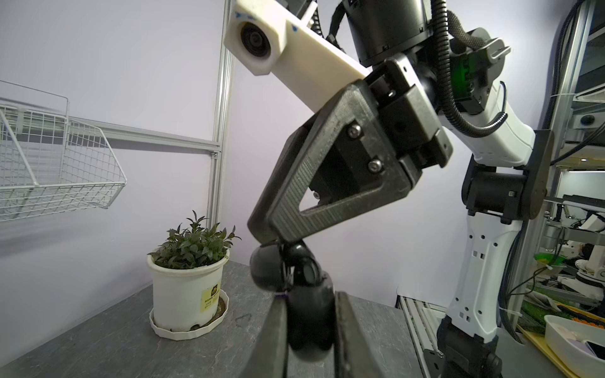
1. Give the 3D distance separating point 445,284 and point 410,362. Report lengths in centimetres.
31.7
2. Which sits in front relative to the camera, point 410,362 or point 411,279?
point 410,362
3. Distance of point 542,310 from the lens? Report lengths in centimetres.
67.2
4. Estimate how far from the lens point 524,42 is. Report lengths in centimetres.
59.1
